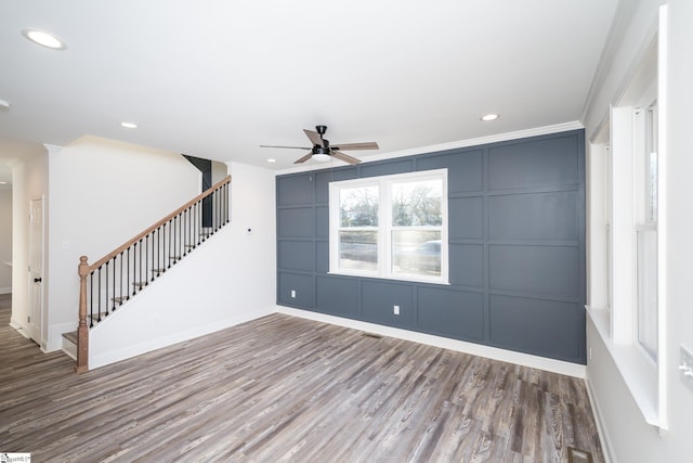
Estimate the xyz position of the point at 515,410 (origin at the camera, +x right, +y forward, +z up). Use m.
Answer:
(1.49, 2.66, -1.57)

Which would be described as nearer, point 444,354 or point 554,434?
point 554,434

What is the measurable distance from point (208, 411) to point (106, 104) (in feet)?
9.52

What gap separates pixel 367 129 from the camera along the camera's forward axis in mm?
3516

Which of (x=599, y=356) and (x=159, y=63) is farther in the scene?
(x=599, y=356)

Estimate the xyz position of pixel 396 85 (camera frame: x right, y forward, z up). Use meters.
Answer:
(0.41, 2.44, 1.18)

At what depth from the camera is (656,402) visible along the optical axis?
4.30 ft

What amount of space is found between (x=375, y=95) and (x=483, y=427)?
2891mm

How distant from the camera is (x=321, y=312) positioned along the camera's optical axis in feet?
17.5

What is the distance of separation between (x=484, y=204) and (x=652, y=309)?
2.18 metres

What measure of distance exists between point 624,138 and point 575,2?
973 mm

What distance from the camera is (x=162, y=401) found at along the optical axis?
2.84 metres

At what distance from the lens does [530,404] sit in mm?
2742

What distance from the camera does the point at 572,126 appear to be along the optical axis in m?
3.29

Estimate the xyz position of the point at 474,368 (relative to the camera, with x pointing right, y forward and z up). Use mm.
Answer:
(1484, 3502, -1578)

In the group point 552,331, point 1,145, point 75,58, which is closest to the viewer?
point 75,58

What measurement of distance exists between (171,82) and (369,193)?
3.16 meters

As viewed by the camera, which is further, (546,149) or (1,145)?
(1,145)

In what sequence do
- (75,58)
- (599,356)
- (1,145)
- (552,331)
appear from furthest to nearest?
1. (1,145)
2. (552,331)
3. (599,356)
4. (75,58)

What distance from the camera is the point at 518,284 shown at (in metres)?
3.60

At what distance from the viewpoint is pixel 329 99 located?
270 cm

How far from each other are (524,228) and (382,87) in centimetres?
239

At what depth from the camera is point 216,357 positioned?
12.6 ft
